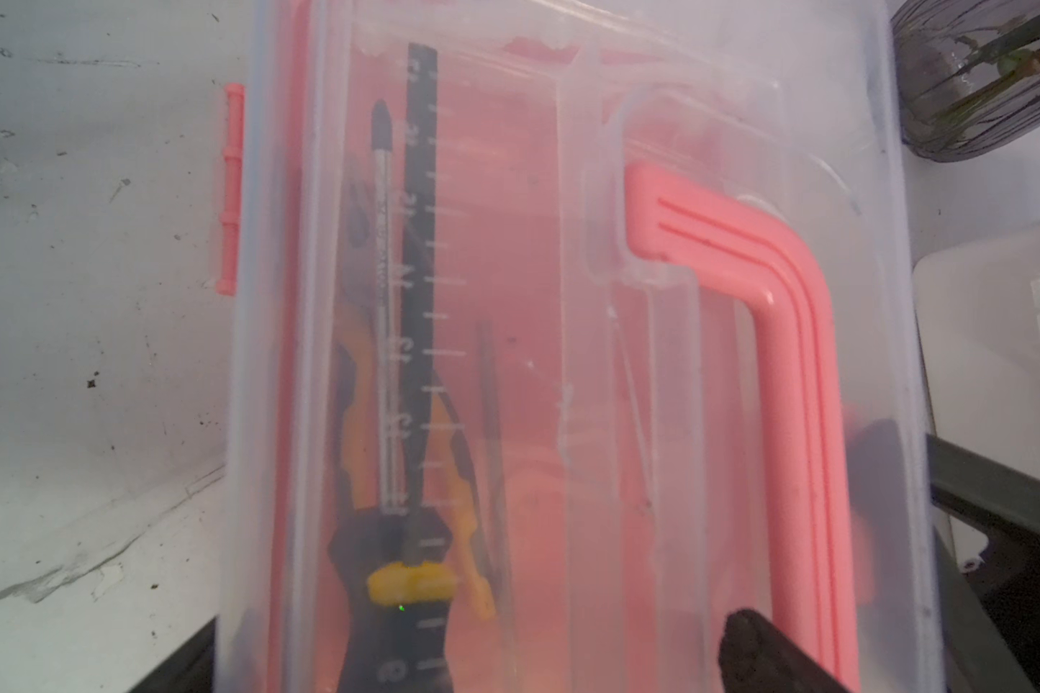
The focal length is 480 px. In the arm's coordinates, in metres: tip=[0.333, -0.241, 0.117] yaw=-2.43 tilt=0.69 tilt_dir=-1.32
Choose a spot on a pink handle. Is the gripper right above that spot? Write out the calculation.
Pink handle: pixel (693, 229)
Spot straight below the gripper: (406, 538)
Offset right in the image ≈ 0.035 m
Offset up in the image ≈ 0.076 m
Image right, in the arm's axes = (cos(yaw), sin(yaw)) = (cos(-2.43), sin(-2.43)) = (-0.757, -0.653)
Image up, in the arm's axes = (-sin(yaw), cos(yaw)) = (0.653, -0.757)
Move = offset right × image right + offset up × image up = 0.035 × (-0.757, -0.653) + 0.076 × (0.653, -0.757) = (0.023, -0.080) m
New position = tip + move = (0.333, -0.241) + (0.023, -0.080) = (0.356, -0.321) m
Distance to move = √(0.023² + (-0.080)²) = 0.083 m
Lined up (within 0.02 m)? 0.083 ≥ 0.02, so no
